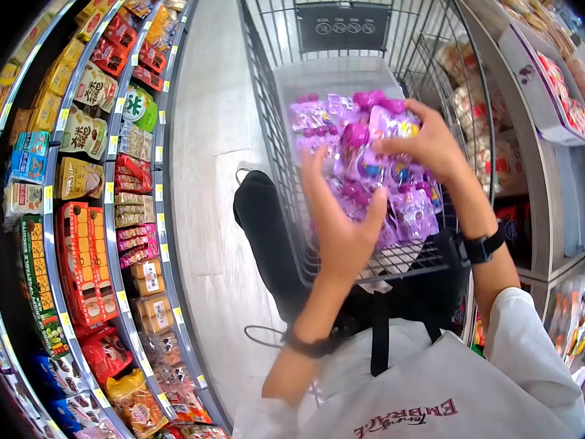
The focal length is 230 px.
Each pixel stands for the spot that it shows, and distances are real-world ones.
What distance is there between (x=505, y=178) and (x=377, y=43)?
21.10 inches

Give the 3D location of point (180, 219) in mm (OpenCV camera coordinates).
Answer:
(-605, -4, 1110)

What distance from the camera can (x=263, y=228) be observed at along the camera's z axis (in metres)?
0.476

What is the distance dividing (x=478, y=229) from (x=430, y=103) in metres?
0.653

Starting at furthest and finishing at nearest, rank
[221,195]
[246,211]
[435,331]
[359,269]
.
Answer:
[221,195] > [246,211] > [435,331] > [359,269]

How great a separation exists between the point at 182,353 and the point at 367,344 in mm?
1074

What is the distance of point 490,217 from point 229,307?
116.9 cm

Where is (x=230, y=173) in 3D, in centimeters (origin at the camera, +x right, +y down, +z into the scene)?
(-31.1, -22.8, 107.7)

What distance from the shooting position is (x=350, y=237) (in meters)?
0.230

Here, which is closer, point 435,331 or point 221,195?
point 435,331

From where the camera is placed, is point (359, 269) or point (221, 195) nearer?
point (359, 269)

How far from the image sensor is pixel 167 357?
88.7 centimetres

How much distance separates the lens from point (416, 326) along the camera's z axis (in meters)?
0.358

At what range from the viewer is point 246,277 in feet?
3.590

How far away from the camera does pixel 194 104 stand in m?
1.119

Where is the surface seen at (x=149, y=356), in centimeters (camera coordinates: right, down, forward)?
(-80.9, 73.5, 88.3)

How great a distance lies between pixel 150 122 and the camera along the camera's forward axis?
3.044 feet

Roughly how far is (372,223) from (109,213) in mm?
939

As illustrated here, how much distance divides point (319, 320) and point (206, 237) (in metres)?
0.960

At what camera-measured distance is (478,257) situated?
22.0 centimetres

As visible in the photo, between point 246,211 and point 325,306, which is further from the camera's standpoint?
point 246,211

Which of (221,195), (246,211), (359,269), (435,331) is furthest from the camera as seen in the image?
(221,195)

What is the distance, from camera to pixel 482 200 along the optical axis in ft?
0.658
